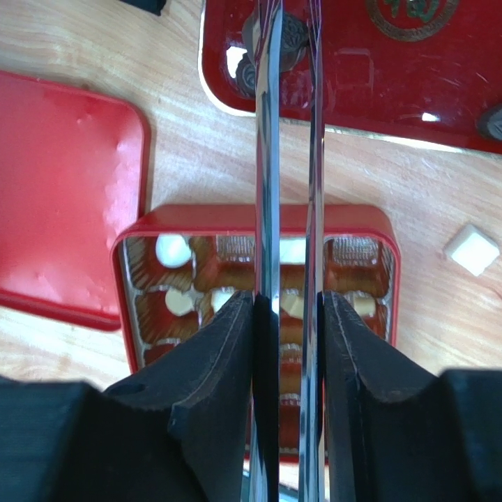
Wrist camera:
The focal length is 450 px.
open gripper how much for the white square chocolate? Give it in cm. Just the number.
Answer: 3.0
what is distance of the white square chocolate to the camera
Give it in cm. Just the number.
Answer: 30.4
